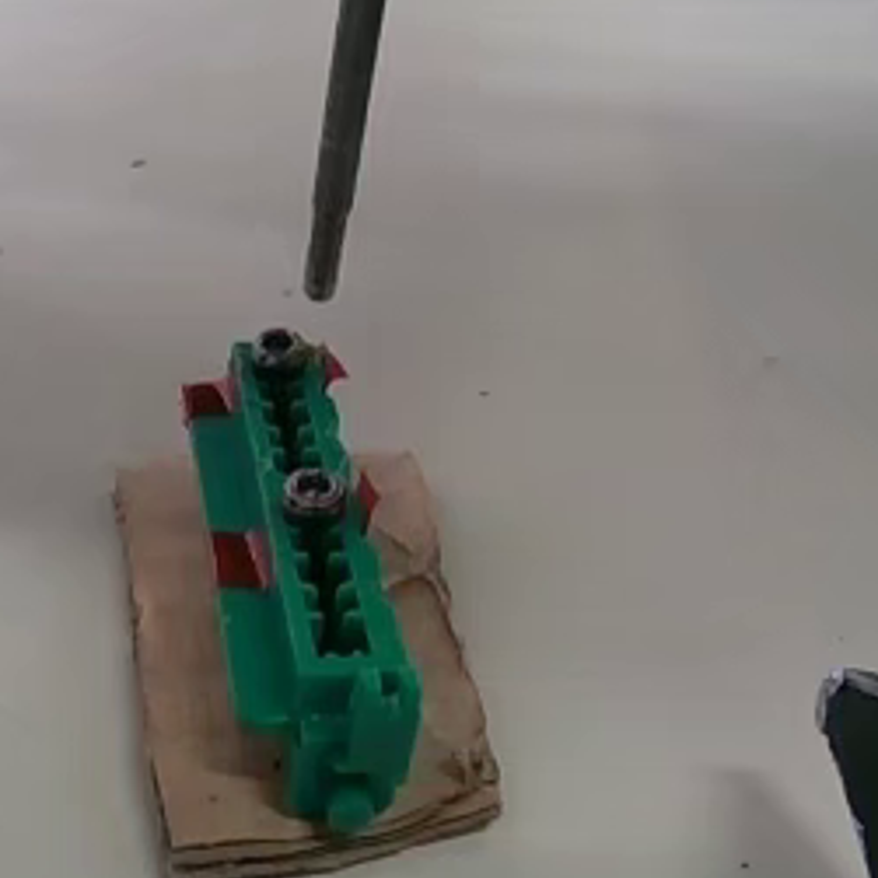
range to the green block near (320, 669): 9.8 centimetres
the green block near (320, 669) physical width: 1.3 centimetres
